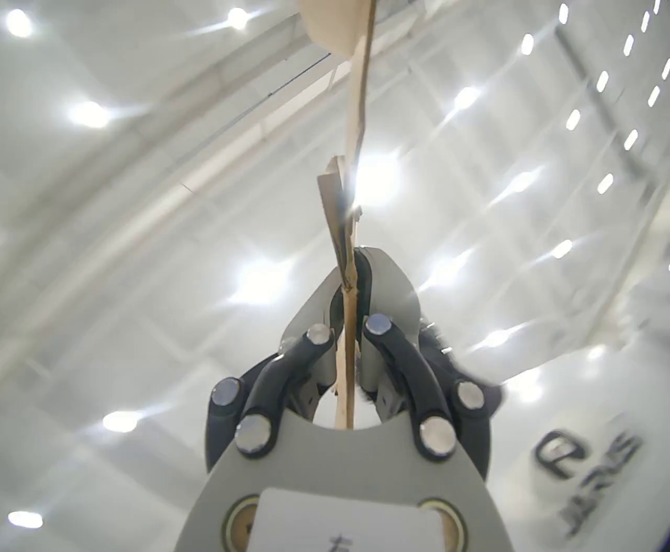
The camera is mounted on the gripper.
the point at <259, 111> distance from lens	11.4 feet
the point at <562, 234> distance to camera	13.8 feet
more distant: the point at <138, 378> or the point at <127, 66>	the point at <138, 378>
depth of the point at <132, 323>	12.6 feet
